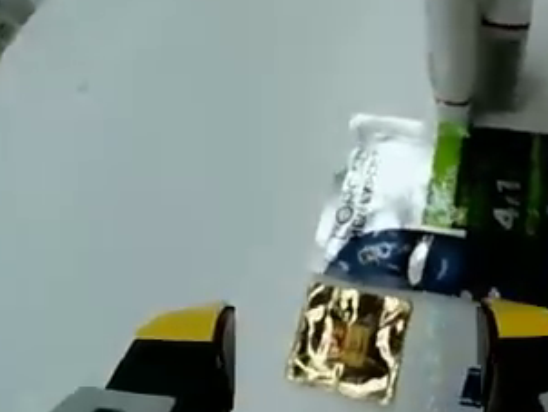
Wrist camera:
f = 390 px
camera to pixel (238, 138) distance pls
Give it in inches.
11.9

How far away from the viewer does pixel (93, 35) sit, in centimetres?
51.2

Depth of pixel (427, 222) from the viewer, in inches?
8.5

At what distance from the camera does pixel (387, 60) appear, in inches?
10.9

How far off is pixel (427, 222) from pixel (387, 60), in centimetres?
13.9

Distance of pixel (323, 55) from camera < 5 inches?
nope

